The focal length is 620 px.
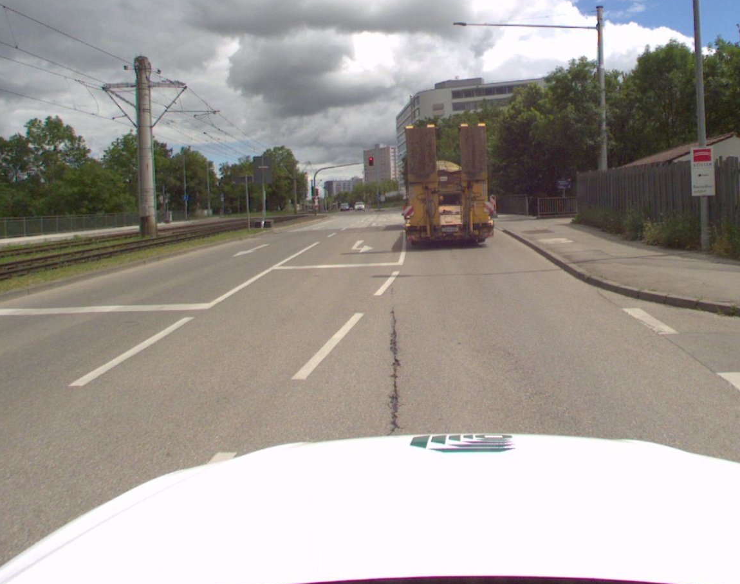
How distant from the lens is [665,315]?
747 centimetres

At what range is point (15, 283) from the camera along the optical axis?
42.6 ft

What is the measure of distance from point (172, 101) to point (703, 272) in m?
26.9

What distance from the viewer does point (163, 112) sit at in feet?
99.4

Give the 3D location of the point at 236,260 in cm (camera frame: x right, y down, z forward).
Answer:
(-334, -86, 1694)

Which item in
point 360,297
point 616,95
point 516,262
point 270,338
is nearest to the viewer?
point 270,338

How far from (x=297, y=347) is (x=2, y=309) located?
576 cm

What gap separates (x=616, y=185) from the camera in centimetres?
1826

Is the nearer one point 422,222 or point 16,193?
point 422,222

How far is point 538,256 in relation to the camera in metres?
14.2

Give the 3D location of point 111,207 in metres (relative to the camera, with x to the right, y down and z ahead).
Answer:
(-22.83, -7.87, 59.73)

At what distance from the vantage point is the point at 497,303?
28.5ft

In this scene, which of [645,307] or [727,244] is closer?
[645,307]

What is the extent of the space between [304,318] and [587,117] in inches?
1068

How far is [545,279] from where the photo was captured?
10.8 meters

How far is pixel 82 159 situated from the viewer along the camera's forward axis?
65.6 metres

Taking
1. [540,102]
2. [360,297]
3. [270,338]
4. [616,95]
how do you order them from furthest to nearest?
1. [540,102]
2. [616,95]
3. [360,297]
4. [270,338]

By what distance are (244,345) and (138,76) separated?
2699 centimetres

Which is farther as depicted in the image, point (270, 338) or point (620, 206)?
point (620, 206)

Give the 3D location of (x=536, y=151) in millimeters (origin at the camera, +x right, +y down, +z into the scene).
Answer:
(10791, -8786, 37966)

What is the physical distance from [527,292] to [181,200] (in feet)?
240

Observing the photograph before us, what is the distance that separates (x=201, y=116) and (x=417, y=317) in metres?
25.7

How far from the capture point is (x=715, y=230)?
11890 millimetres
